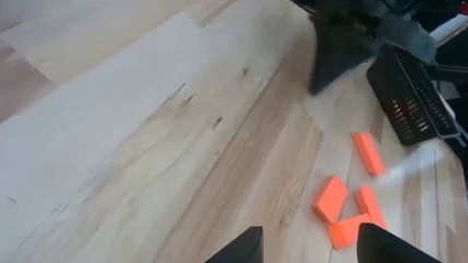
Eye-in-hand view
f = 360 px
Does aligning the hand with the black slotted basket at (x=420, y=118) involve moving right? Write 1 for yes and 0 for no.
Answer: 1
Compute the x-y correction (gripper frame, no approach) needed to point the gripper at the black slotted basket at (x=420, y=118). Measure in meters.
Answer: right by 0.177 / down by 0.036
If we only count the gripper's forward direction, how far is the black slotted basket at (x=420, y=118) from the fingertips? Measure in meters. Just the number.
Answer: 0.391
